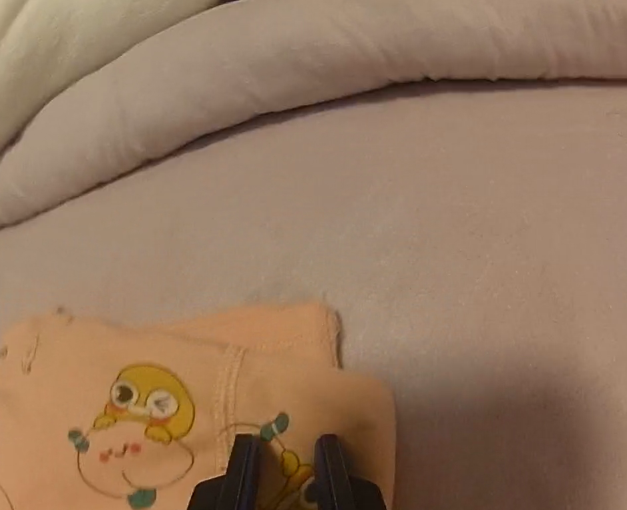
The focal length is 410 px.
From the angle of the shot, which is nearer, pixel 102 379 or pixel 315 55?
pixel 102 379

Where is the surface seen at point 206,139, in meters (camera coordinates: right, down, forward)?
(-0.079, -0.090, 0.296)

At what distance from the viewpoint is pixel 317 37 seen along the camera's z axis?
22.6 centimetres

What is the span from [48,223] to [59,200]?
0.03 meters

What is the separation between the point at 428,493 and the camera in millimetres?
99

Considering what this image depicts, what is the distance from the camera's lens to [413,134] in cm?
22.8

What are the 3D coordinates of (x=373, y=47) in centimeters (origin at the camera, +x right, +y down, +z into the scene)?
(3.6, -12.5, 22.0)

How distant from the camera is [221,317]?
0.16 meters

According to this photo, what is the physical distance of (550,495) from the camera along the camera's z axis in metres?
0.09

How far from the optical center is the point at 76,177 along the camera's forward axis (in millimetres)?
279

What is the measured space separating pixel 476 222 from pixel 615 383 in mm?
89

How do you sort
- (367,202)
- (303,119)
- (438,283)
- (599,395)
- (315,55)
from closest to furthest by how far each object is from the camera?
(599,395) < (438,283) < (367,202) < (315,55) < (303,119)

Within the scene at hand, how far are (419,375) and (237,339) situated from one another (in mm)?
67

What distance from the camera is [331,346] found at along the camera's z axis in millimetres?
139

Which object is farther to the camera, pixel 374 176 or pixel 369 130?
pixel 369 130

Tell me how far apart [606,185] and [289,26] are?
20.4 centimetres

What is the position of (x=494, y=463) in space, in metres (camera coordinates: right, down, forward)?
(0.055, 0.058, 0.100)

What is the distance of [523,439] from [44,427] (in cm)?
16.8

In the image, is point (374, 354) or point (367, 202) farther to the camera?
point (367, 202)

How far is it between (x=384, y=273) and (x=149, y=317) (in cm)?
10.9

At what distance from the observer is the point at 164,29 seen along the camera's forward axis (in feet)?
1.04

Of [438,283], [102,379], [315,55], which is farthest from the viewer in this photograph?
[315,55]

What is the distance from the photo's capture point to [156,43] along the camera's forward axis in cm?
28.6
